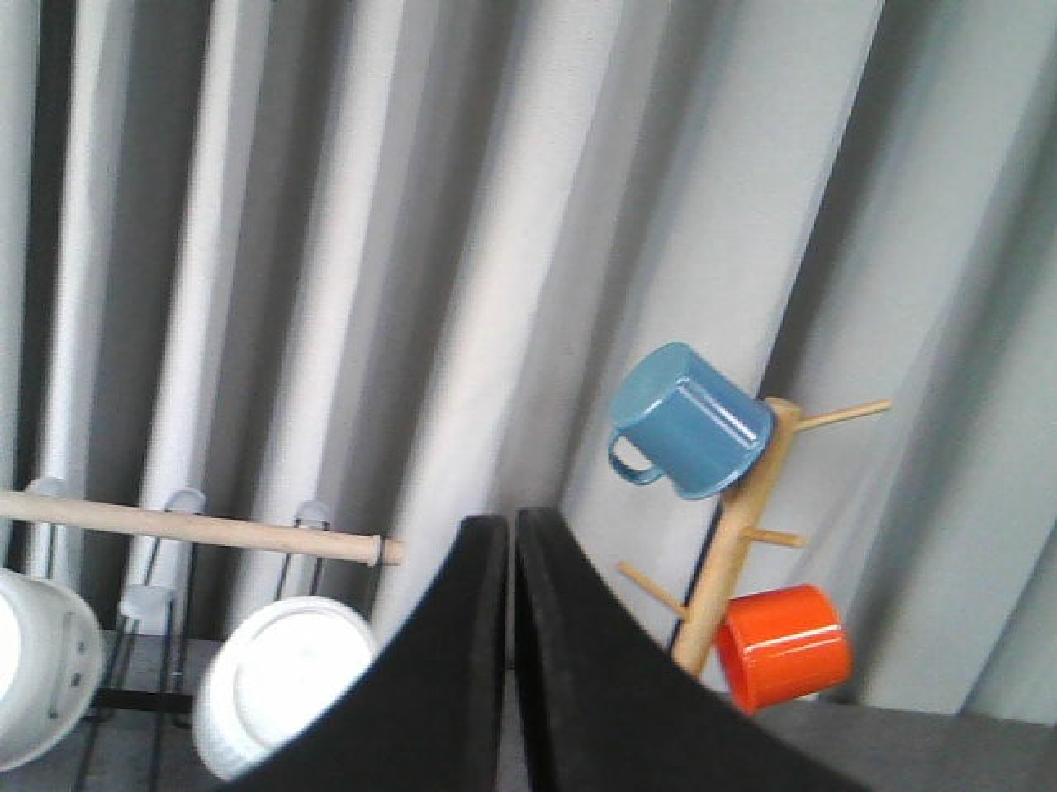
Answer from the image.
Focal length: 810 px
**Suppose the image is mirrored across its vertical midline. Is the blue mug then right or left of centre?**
left

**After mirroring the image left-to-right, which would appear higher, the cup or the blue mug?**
the blue mug

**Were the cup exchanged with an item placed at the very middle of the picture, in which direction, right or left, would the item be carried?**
right

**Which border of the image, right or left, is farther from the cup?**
left

